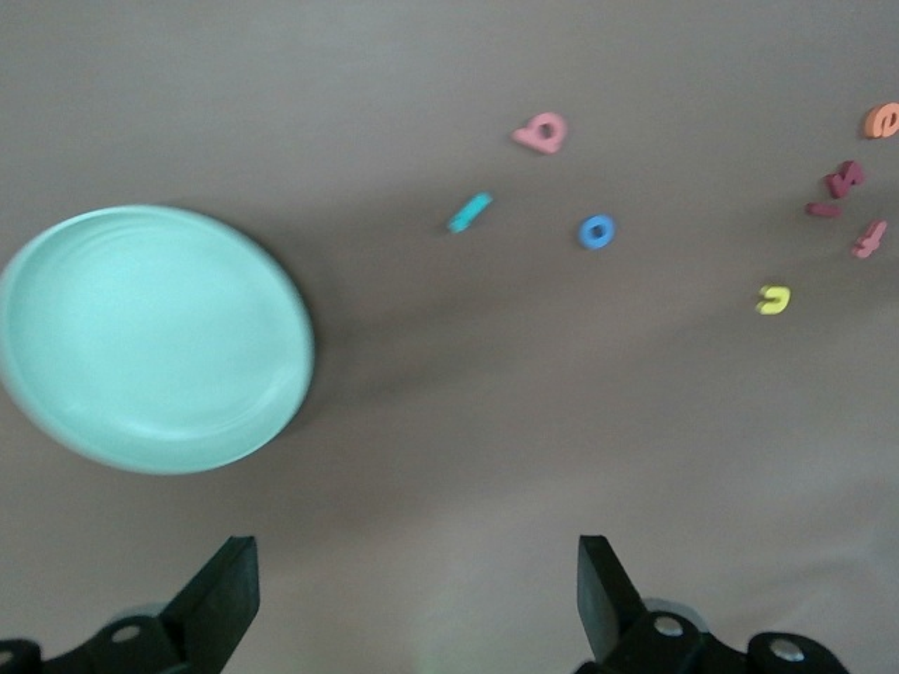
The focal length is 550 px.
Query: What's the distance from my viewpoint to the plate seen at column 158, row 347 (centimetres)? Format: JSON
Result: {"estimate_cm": 39.1}
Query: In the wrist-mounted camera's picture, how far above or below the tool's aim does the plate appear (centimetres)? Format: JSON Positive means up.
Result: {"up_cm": 3.9}
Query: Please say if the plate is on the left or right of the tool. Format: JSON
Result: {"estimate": "left"}
